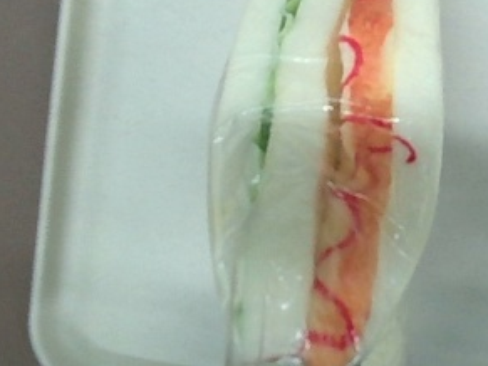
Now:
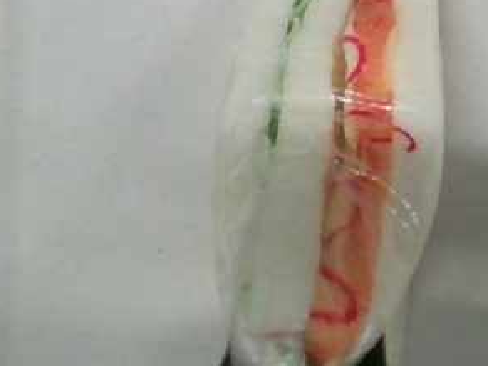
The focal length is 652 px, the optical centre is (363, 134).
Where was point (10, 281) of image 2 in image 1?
[97, 231]
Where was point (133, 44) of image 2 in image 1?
[224, 34]
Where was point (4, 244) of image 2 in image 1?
[94, 199]
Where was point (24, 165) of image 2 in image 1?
[118, 132]
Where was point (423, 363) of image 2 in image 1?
[450, 322]
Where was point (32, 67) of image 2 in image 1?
[133, 48]
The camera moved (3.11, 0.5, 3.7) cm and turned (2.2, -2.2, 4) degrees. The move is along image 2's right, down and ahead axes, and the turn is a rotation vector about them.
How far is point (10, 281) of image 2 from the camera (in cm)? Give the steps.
In image 1: (97, 231)
Lens distortion: small
Without the rotation = (97, 231) rotated by (-2.2, 2.2, -4) degrees = (132, 272)
Disparity in x = 132 - 10 = 122 px
Pixels from centre = 132 - 363 = -231 px
Depth = (focal length * move right - pixels from centre * move ahead) / disparity = (652 * 3.11 - (-231) * 3.7) / 122 = (2027.72 - (-854.7)) / 122 = 2882.42 / 122 = 23.6 cm
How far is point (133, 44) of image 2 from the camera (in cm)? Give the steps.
In image 1: (224, 34)
Lens distortion: small
Without the rotation = (224, 34) rotated by (-2.2, 2.2, -4) degrees = (245, 69)
Disparity in x = 245 - 133 = 112 px
Pixels from centre = 245 - 363 = -118 px
Depth = (focal length * move right - pixels from centre * move ahead) / disparity = (652 * 3.11 - (-118) * 3.7) / 112 = (2027.72 - (-436.6)) / 112 = 2464.32 / 112 = 22.0 cm
